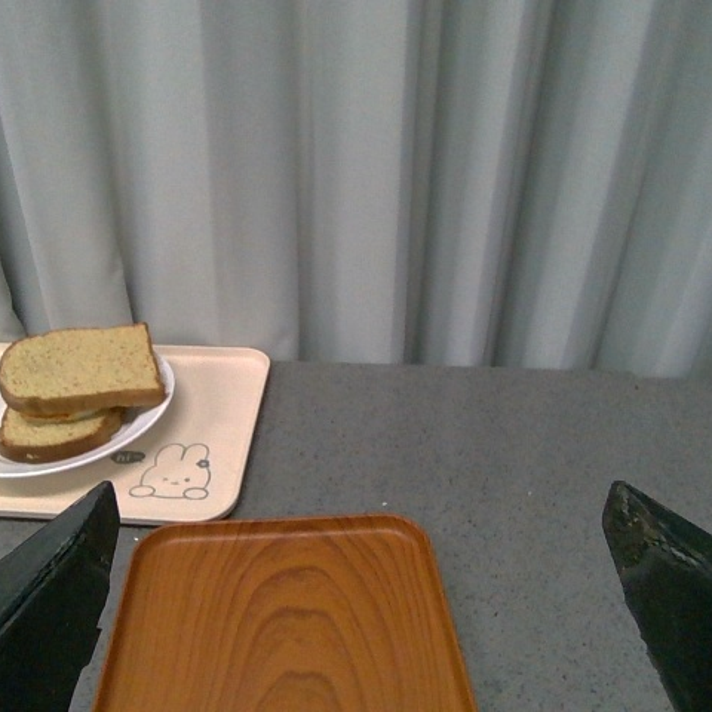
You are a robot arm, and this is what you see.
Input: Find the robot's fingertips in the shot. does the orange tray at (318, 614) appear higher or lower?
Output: lower
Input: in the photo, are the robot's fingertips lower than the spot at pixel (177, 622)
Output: no
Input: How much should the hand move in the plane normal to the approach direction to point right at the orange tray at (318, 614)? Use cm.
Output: 0.3 right and 27.6 down
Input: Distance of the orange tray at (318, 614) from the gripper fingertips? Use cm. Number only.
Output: 33.1
